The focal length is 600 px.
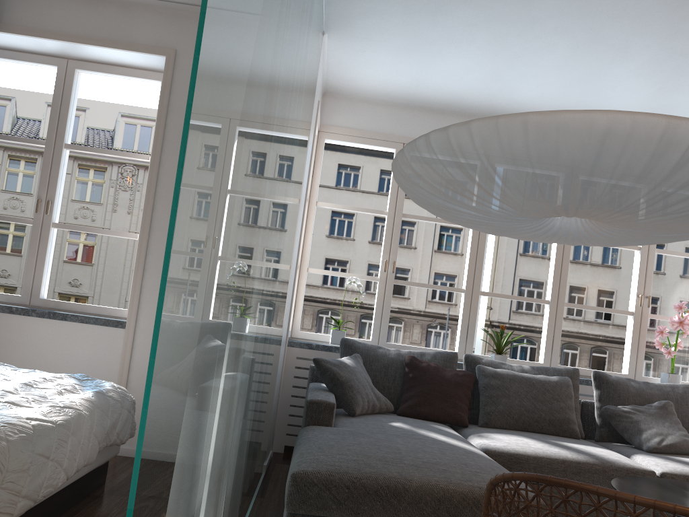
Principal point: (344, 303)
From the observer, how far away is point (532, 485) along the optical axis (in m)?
1.09

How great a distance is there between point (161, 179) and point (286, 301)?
109 centimetres

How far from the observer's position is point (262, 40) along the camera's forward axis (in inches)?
55.4

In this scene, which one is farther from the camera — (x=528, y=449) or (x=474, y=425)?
(x=474, y=425)

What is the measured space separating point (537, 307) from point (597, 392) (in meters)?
50.9

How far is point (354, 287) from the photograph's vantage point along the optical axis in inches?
2413

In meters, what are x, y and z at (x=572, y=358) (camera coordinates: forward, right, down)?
(50.80, 19.44, 4.71)

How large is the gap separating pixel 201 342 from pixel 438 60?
11.1ft

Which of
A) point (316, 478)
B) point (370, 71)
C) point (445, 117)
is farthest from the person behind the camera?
point (445, 117)

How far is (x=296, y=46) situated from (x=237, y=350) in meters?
1.20

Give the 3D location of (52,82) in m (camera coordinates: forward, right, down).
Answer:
(30.42, -14.95, -11.28)

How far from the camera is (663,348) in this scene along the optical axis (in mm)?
4687

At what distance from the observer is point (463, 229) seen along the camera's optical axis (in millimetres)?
58181

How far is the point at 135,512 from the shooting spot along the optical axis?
840 mm

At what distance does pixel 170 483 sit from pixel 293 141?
6.22 ft

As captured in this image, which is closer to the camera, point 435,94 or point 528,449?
point 528,449

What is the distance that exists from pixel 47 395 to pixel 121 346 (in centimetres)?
137

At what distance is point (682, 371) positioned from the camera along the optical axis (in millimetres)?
46958

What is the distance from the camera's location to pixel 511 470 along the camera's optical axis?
10.3ft

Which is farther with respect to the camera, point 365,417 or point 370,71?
point 370,71

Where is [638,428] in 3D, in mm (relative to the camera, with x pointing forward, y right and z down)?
(3774, 1867, 794)

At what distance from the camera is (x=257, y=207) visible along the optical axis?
1.71 m

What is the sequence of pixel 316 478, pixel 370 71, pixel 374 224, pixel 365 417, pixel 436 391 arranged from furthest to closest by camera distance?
1. pixel 374 224
2. pixel 370 71
3. pixel 436 391
4. pixel 365 417
5. pixel 316 478
